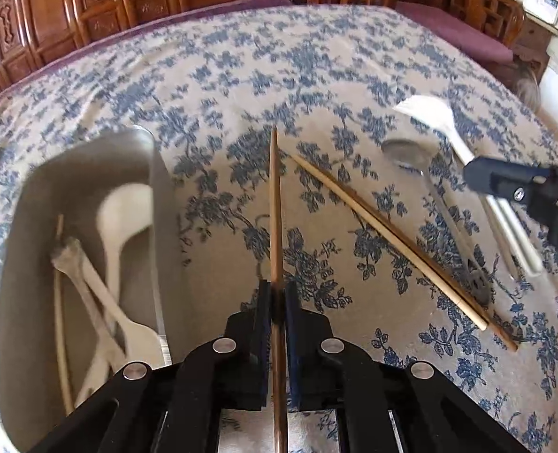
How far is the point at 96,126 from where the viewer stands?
0.903 feet

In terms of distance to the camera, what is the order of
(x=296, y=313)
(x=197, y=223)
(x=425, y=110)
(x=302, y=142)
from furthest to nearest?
1. (x=302, y=142)
2. (x=197, y=223)
3. (x=425, y=110)
4. (x=296, y=313)

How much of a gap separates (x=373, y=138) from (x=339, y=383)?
0.225 meters

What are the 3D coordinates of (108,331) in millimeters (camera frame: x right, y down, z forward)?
(-109, 68, 153)

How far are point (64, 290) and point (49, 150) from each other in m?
0.205

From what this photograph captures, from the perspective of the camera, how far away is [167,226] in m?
0.163

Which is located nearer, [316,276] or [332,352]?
[332,352]

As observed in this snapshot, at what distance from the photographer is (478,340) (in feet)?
0.473

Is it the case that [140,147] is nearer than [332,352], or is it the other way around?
[332,352]

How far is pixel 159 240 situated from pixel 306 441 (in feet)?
0.431

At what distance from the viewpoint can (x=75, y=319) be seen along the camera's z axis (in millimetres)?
158

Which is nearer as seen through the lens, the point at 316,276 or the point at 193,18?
the point at 316,276

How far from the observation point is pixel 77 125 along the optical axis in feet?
0.923

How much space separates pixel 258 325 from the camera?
0.093 m

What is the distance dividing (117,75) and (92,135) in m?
0.149

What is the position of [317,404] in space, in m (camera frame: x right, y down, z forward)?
(0.010, 0.048, 0.066)

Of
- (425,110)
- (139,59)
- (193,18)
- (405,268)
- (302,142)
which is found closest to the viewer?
(425,110)

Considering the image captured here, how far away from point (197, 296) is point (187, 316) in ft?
0.068

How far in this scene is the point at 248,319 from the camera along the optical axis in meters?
0.098

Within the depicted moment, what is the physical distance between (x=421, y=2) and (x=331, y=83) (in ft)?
4.385

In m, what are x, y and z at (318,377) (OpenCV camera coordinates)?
(0.011, 0.042, 0.072)

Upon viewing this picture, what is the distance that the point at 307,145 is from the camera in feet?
0.784

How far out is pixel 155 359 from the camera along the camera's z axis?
135 millimetres
